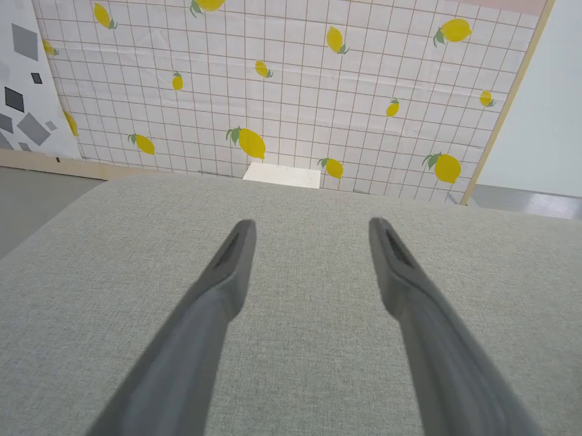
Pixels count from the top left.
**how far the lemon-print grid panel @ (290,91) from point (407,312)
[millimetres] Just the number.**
780

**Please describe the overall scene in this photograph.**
Two dark gripper fingers extend over a flat, speckled grey surface with nothing between them. Behind the surface stands a pale panel decorated with yellow fruit and grid lines, and a small white piece lies near its base. Part of another panel with grey and black quadrilaterals is visible at the left edge.

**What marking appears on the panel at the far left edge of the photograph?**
Grey and black quadrilaterals.

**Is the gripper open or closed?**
It is open.

